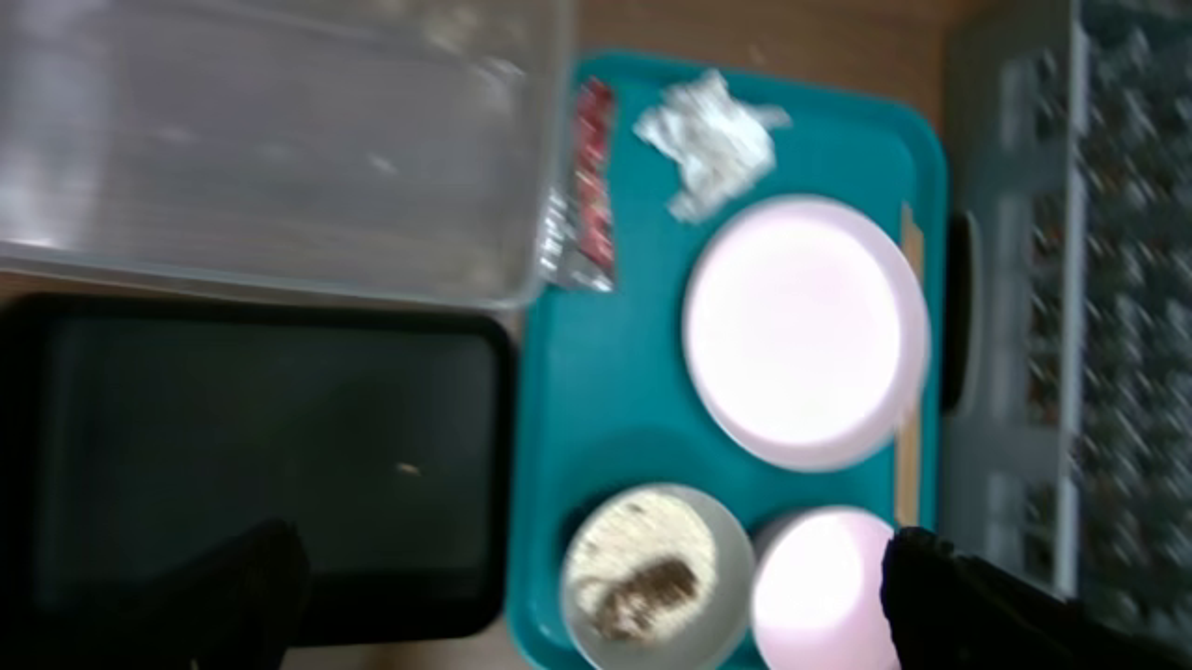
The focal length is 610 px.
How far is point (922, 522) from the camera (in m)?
0.44
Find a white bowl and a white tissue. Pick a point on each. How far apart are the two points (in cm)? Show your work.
White bowl: at (805, 313), depth ≈ 43.6 cm
White tissue: at (710, 131), depth ≈ 39.9 cm
Gap across the image ≈ 14.1 cm
Depth gap = 43.6 - 39.9 = 3.7 cm
Total distance = √(gap across the image² + depth gap²) = √(14.1² + 3.7²) = 14.6 cm
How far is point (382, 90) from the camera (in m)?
0.38
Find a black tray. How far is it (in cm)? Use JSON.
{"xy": [209, 417], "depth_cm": 35.4}
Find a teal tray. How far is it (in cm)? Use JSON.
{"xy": [619, 430], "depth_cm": 40.7}
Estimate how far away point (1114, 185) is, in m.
0.48
